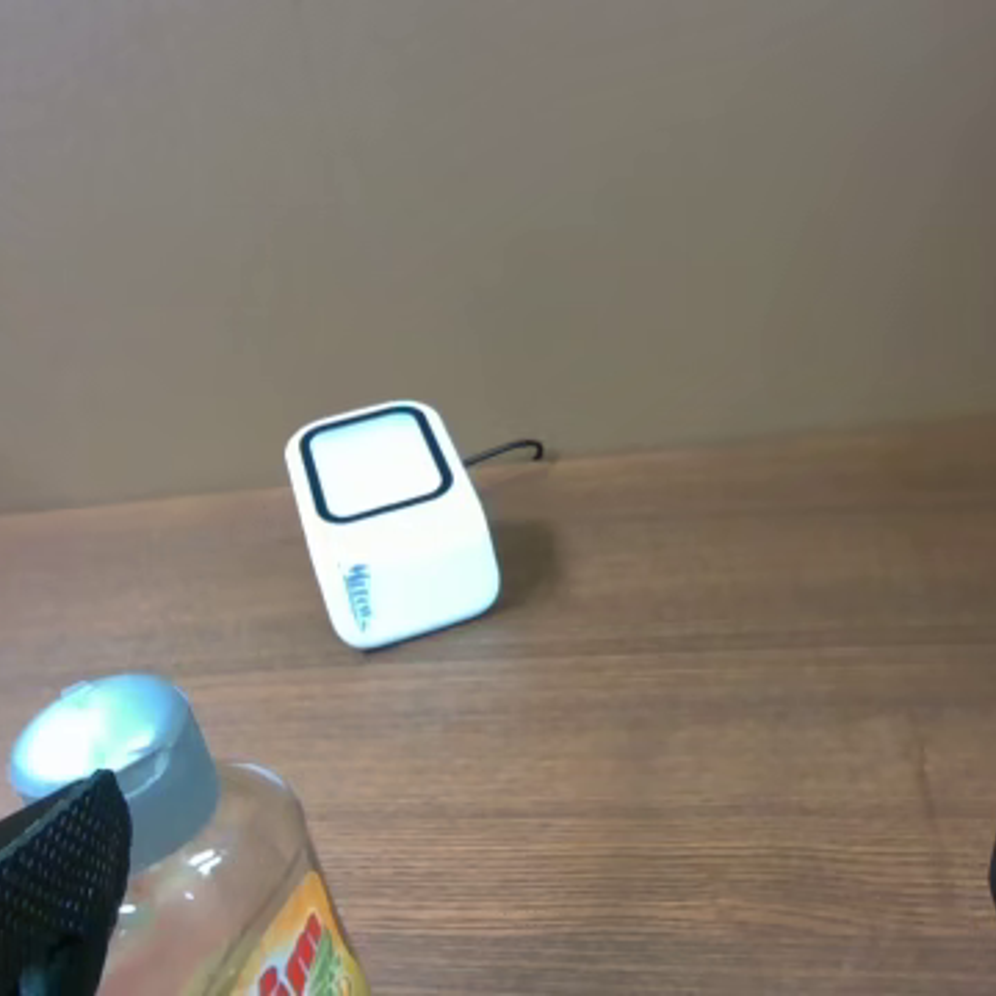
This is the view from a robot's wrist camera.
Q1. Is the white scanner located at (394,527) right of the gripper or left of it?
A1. I'd say left.

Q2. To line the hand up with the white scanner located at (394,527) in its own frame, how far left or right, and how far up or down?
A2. It's 8.6 cm left and 13.0 cm down.

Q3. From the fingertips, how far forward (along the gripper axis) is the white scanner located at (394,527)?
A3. 33.1 cm in the pointing direction.

